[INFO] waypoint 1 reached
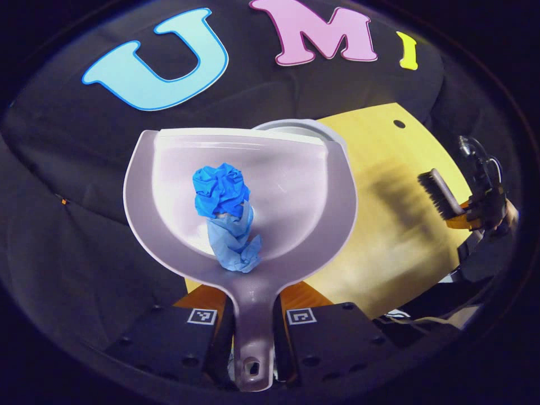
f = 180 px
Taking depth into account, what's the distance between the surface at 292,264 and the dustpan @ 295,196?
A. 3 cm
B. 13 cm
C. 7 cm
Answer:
C
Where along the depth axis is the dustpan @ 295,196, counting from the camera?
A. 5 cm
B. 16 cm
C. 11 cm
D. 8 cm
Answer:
B
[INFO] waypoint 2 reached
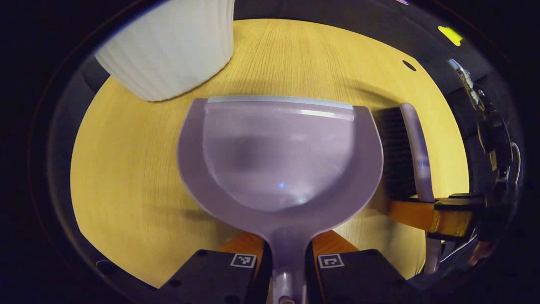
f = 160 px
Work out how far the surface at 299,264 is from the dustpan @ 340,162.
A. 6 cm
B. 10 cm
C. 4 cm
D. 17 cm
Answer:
B
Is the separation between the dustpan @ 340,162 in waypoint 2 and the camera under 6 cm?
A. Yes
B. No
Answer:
B
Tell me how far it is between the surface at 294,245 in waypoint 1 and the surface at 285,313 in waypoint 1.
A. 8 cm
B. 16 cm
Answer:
A
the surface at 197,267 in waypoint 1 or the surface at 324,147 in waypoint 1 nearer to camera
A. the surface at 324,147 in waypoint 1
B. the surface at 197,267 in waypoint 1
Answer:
B
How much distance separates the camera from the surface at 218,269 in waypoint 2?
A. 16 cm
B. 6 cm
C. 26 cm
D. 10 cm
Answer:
B
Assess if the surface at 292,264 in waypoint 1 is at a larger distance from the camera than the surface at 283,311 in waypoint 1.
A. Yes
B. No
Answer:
A
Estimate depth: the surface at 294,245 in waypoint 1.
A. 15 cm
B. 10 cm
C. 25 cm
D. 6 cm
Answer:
A
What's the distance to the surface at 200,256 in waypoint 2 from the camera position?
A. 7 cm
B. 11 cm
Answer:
A
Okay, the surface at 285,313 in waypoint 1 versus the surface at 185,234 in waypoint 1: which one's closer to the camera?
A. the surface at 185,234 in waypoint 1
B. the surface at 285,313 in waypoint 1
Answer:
B
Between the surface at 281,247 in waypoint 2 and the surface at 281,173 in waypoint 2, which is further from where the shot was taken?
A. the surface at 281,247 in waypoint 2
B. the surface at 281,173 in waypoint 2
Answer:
B
